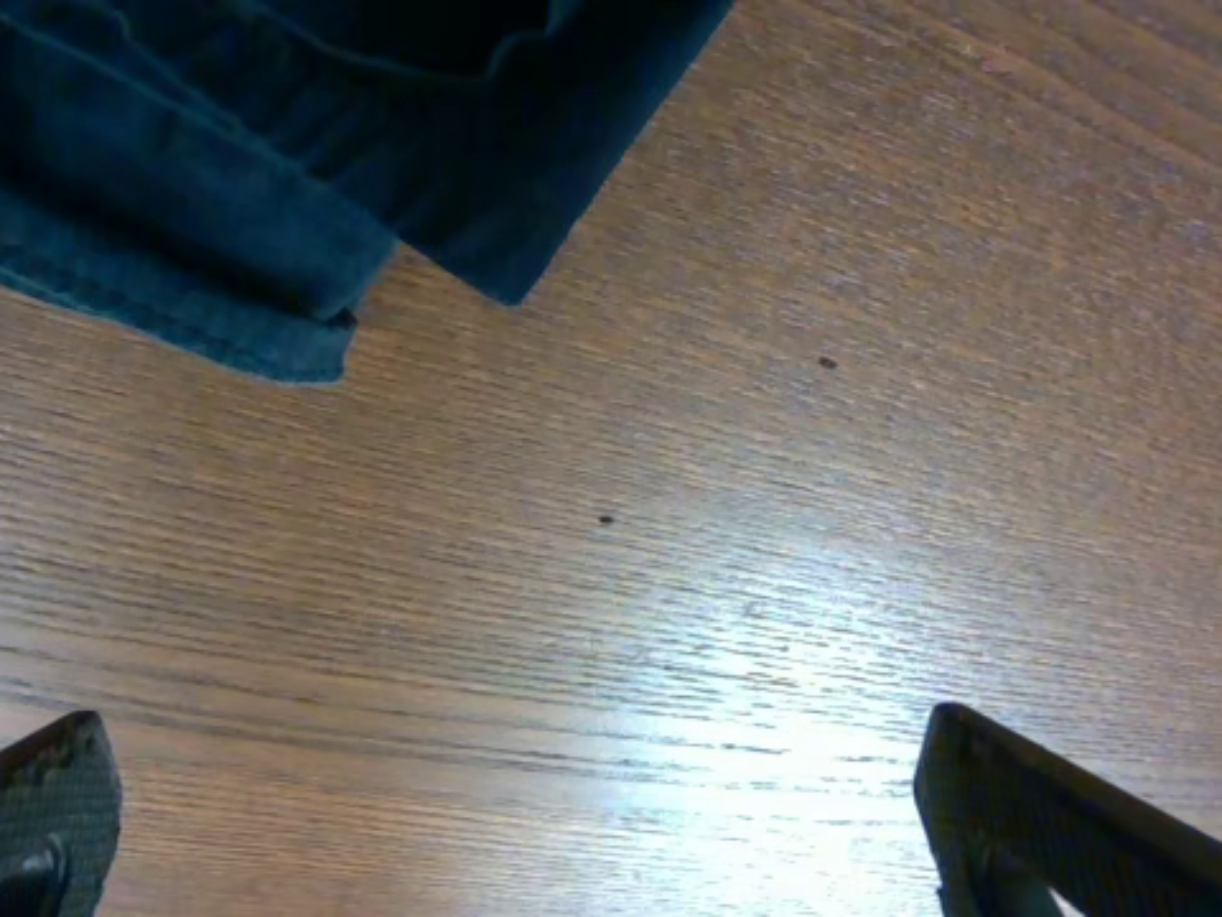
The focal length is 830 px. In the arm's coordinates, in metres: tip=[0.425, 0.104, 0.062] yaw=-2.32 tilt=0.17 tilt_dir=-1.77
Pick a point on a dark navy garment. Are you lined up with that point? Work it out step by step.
Dark navy garment: pixel (217, 177)
Going straight down, the gripper lands at: (468, 502)
Error right in the picture ~ -0.033 m
Error up in the picture ~ 0.062 m
Picture right, in the arm's axes = (cos(yaw), sin(yaw)) = (cos(-2.32), sin(-2.32)) = (-0.681, -0.732)
Picture up, in the arm's axes = (-sin(yaw), cos(yaw)) = (0.732, -0.681)
Move = error right * picture right + error up * picture up = -0.033 * (-0.681, -0.732) + 0.062 * (0.732, -0.681) = (0.068, -0.018) m
New position = tip + move = (0.425, 0.104) + (0.068, -0.018) = (0.493, 0.086) m
Length of the move = sqrt(0.068**2 + (-0.018)**2) = 0.070 m
Lined up (within 0.02 m)? 0.070 >= 0.02, so no
